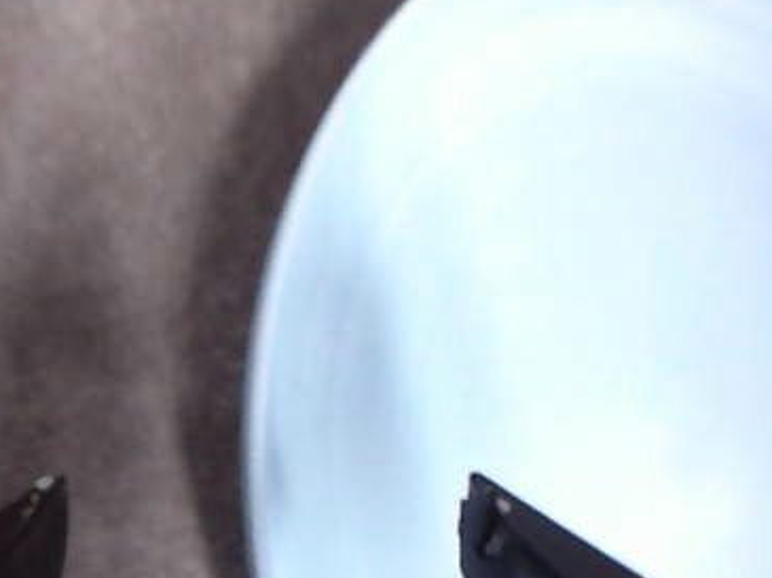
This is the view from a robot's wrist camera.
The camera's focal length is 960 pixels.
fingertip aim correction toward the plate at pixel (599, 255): right 6.5 cm / up 1.7 cm
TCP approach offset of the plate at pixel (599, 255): 6.5 cm
